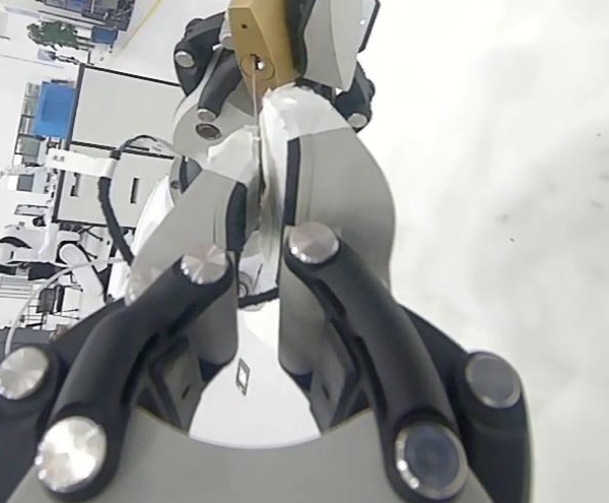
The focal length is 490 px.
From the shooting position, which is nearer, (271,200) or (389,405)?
(389,405)

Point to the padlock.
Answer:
[265,7]

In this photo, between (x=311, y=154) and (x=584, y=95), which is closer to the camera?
(x=311, y=154)

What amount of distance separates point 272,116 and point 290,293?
4.2 cm

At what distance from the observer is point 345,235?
0.101 m

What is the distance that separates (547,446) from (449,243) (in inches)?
5.55

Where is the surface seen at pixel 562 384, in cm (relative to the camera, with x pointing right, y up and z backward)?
(15.4, -7.5, -33.1)

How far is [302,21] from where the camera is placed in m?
0.155

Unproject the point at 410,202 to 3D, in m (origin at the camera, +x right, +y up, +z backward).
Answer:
(0.098, 0.045, -0.440)

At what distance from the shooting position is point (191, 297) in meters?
0.084

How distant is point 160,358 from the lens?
0.082m

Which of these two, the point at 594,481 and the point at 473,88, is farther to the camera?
the point at 473,88

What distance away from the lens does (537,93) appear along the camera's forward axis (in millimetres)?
331

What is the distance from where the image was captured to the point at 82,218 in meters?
2.176

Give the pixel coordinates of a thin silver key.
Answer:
(254, 92)

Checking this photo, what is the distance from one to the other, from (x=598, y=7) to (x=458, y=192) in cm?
15.7

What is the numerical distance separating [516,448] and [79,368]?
60mm

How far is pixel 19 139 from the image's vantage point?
542.9 centimetres

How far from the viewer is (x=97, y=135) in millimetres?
2102
